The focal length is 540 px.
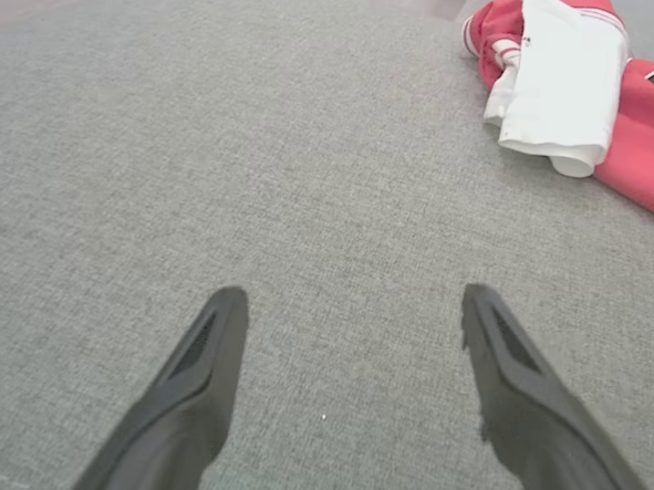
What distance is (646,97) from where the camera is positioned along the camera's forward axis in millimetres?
280

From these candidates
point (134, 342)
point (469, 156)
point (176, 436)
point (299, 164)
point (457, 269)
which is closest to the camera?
point (176, 436)

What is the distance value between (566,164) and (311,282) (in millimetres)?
148

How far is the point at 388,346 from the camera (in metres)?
0.184

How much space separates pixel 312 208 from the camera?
0.736 ft

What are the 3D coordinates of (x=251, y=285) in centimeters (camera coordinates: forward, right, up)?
(19.5, -2.7, -1.5)

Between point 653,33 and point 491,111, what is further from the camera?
point 653,33

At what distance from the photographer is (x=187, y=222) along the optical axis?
8.31 inches

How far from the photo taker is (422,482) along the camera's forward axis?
0.157 metres

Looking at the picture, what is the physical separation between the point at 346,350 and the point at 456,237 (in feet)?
0.239

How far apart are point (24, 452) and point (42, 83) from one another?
0.187m

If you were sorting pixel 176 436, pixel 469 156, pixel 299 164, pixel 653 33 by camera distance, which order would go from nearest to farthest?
pixel 176 436 → pixel 299 164 → pixel 469 156 → pixel 653 33

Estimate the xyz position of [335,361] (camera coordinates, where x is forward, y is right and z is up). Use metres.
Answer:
(0.179, 0.003, -0.039)

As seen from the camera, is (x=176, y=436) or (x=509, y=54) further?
(x=509, y=54)

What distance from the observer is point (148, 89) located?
27.5cm

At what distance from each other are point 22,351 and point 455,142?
0.210 metres

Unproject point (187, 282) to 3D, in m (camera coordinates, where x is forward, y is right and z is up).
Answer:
(0.193, -0.049, -0.013)

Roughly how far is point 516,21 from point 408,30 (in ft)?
0.337

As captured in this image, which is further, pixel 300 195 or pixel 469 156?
pixel 469 156

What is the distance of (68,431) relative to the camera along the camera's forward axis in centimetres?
16.2

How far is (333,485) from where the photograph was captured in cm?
15.6

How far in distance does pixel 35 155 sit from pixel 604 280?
0.240 m

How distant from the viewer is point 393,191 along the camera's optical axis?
0.238 meters
